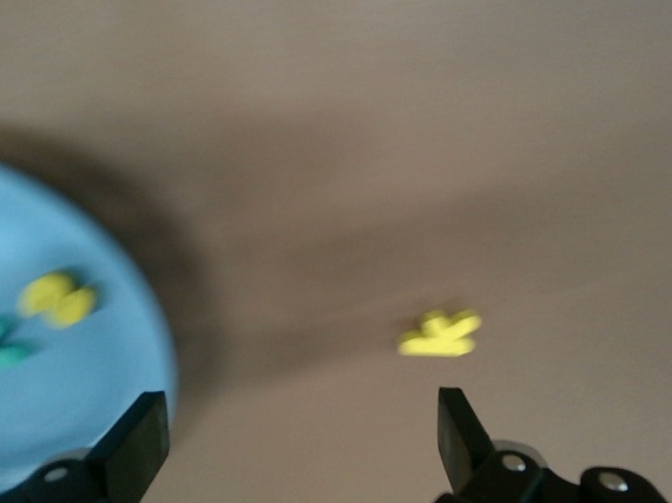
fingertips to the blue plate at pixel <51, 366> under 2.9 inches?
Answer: no
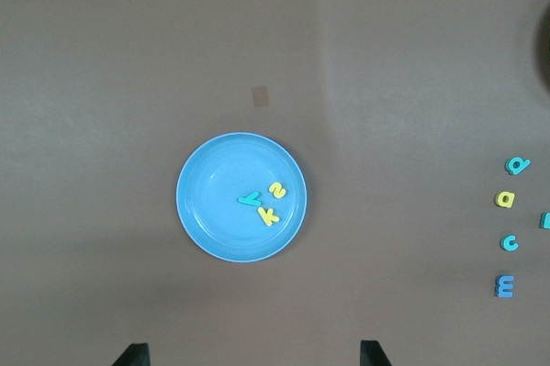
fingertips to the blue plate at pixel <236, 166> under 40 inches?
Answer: yes
